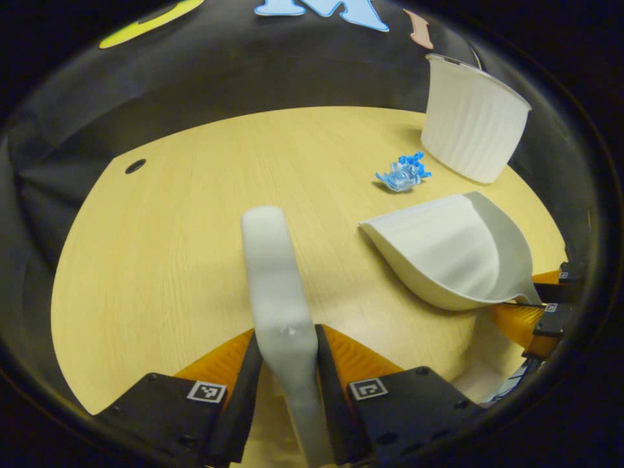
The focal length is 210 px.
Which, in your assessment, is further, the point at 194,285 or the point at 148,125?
the point at 148,125

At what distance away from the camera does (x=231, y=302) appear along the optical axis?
0.166 m

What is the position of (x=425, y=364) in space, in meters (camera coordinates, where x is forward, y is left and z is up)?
(0.132, -0.107, -0.130)

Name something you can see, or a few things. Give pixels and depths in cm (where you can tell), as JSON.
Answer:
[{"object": "small broom", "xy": [275, 273], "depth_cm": 12.9}, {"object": "wooden desktop", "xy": [162, 260], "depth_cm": 18.7}, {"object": "dustpan", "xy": [441, 253]}, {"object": "bin", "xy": [470, 120]}]

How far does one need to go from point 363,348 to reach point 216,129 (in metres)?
0.523

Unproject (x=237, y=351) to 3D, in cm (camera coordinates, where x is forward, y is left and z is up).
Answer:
(10.1, 4.2, -7.9)

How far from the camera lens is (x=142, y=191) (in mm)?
261

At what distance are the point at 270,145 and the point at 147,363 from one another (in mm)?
395

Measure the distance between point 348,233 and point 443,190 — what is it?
20.0 cm

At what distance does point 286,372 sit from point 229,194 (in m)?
0.234

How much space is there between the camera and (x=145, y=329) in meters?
0.136

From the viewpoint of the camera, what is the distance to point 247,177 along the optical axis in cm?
27.3

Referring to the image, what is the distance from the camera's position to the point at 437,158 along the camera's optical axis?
334 mm

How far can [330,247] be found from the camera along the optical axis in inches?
8.17

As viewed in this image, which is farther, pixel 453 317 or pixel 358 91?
pixel 358 91

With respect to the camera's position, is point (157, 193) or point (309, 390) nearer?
point (309, 390)

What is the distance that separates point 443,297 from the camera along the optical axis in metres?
0.147

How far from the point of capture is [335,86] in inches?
17.50
